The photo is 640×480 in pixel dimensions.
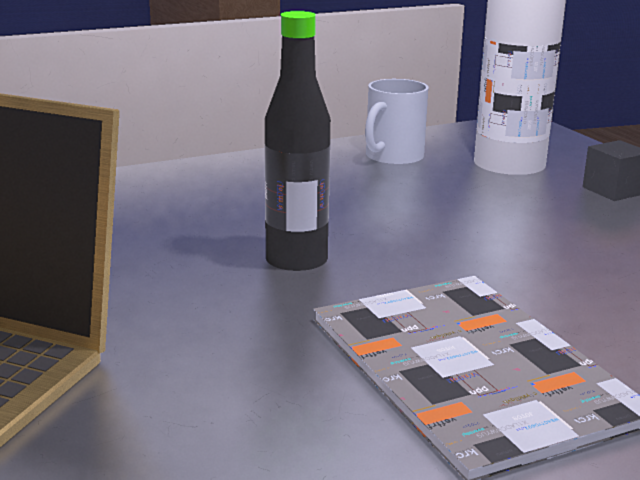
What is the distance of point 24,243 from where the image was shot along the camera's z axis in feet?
2.393

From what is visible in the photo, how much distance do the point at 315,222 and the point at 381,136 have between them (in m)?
0.319

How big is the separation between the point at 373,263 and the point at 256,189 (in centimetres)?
22.9

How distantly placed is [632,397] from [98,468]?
0.374 meters

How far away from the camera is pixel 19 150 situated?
718 millimetres

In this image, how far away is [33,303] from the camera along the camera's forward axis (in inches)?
28.93

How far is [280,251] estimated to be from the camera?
878 mm

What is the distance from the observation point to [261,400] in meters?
0.683

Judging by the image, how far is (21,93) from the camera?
126.1 centimetres

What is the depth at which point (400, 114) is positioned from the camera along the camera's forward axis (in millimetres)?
1139

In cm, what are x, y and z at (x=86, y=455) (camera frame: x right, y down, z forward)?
(-15.3, 14.2, 62.1)

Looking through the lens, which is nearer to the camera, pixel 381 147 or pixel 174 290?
pixel 174 290

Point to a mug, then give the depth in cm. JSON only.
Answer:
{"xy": [396, 120], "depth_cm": 114.2}

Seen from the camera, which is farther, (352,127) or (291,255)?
(352,127)

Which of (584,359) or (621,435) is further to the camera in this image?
(584,359)

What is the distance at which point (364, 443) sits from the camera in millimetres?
638

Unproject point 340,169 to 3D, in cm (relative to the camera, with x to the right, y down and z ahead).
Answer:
(2.5, -8.5, 114.2)

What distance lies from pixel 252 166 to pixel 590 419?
23.75 inches
